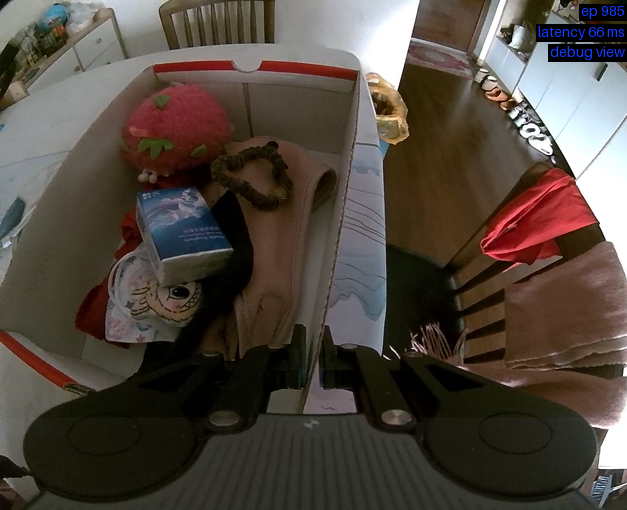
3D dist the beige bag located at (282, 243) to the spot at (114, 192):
16.6 cm
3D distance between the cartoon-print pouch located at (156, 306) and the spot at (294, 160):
16.4 cm
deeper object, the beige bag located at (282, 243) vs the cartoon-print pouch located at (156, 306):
the beige bag
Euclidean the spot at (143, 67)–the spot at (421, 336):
75.9 cm
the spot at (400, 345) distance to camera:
52.0 cm
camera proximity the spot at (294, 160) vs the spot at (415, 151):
the spot at (294, 160)
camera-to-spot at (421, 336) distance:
53.0 cm
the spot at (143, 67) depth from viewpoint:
40.6 cm
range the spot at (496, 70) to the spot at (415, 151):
164.7 cm
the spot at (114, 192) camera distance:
21.8 cm
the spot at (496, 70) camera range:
178.2 cm
